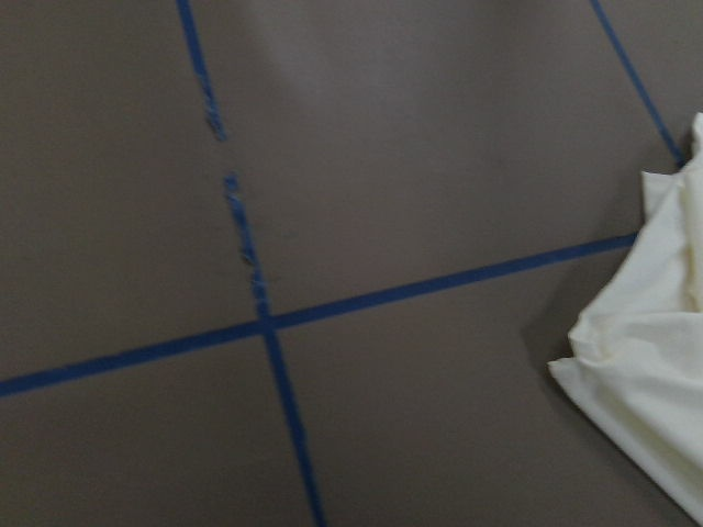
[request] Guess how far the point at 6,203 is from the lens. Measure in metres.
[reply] 0.348 m
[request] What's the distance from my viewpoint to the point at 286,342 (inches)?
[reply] 13.9 in
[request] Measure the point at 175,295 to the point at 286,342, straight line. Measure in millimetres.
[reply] 82 mm
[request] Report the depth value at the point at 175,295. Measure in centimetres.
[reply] 34.8 cm
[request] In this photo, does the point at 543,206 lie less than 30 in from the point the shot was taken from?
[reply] yes
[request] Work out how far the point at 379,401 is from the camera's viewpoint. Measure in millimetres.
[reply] 350 mm
